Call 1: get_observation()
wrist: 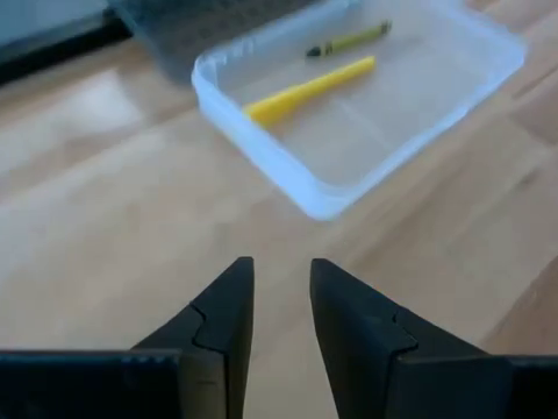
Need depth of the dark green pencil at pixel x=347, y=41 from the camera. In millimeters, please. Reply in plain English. From where the picture was taken, the dark green pencil at pixel x=347, y=41 is about 312mm away.
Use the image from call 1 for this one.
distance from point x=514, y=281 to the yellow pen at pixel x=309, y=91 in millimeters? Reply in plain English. Point x=514, y=281 and the yellow pen at pixel x=309, y=91 sit about 177mm from each other.
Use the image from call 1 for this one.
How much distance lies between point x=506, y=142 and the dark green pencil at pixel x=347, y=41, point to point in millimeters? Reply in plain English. Point x=506, y=142 and the dark green pencil at pixel x=347, y=41 sit about 143mm from each other.
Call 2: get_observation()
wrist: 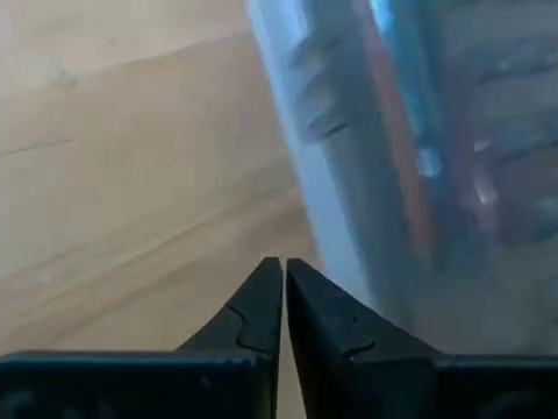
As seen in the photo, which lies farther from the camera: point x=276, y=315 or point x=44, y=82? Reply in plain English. Ranking point x=276, y=315 and point x=44, y=82 by depth, the farther comes out as point x=44, y=82.
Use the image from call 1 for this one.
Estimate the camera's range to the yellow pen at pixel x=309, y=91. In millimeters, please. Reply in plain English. The depth of the yellow pen at pixel x=309, y=91 is 276mm.
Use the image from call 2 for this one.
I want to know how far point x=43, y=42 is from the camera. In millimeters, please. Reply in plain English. The image puts point x=43, y=42 at a depth of 104mm.
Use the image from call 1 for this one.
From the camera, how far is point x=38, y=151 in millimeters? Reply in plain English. The range from the camera to point x=38, y=151 is 230mm.
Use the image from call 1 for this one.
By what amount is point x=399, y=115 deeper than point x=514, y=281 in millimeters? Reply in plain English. The camera's distance to point x=399, y=115 is greater than its distance to point x=514, y=281 by 59mm.
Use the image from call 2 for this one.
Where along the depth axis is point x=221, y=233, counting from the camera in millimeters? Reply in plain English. The image puts point x=221, y=233 at a depth of 116mm.
